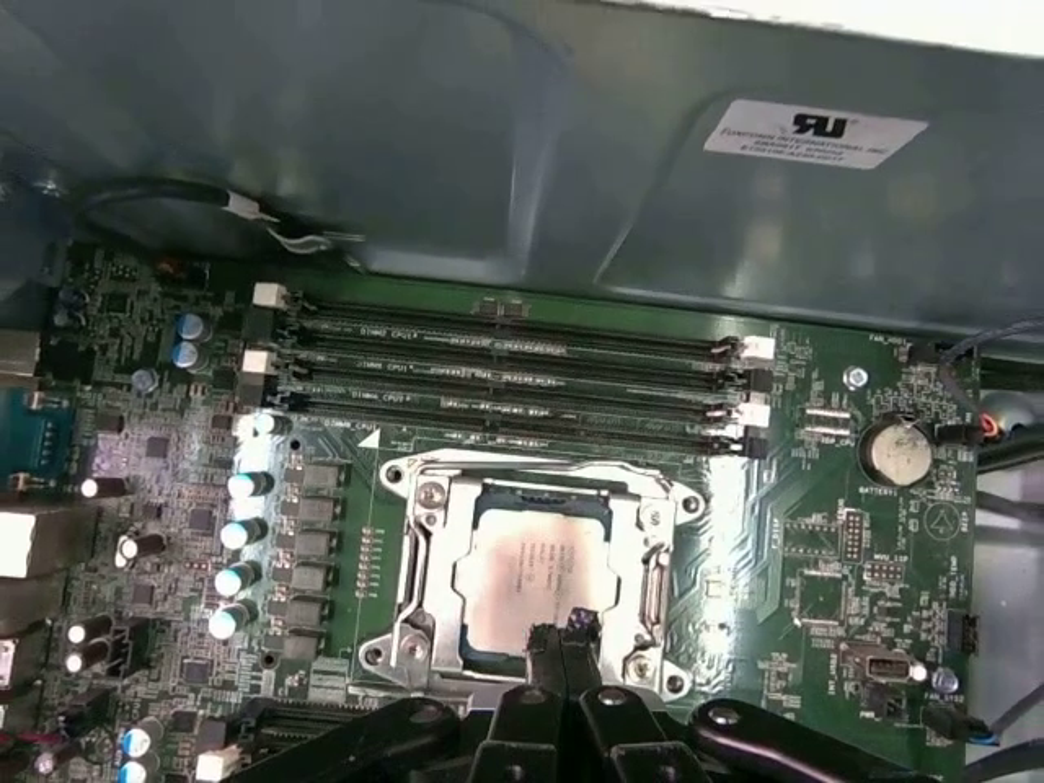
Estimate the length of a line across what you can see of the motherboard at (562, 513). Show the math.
Physical span ≈ 28.7 cm
Edge pixels: (64, 513), (973, 513)
Span in pixels = 973 - 64 = 909 px
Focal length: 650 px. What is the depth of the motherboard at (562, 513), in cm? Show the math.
Distance from the camera = focal length · physical span / span in pixels = 650 · 28.7 / 909 = 20.5 cm
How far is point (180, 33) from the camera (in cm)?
9.8
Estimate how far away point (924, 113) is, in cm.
9.5
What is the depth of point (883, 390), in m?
0.215
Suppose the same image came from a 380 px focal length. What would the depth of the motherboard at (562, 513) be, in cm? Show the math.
Distance from the camera = focal length · physical span / span in pixels = 380 · 28.7 / 909 = 12.0 cm
